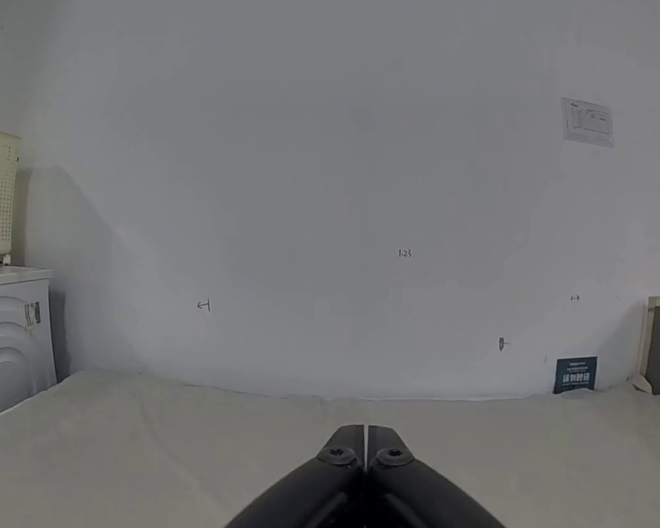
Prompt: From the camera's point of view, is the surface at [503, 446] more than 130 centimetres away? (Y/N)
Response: N.

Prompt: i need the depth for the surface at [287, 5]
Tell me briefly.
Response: The camera is 113.5 centimetres from the surface at [287, 5].

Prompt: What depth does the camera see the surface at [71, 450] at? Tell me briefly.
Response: 63.0 centimetres from the camera.

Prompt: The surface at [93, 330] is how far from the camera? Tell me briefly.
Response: That's 123.9 centimetres.

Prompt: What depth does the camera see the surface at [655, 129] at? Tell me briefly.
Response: I'd estimate 104.1 centimetres.

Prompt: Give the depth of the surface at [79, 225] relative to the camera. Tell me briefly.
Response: Maybe 123.4 centimetres.

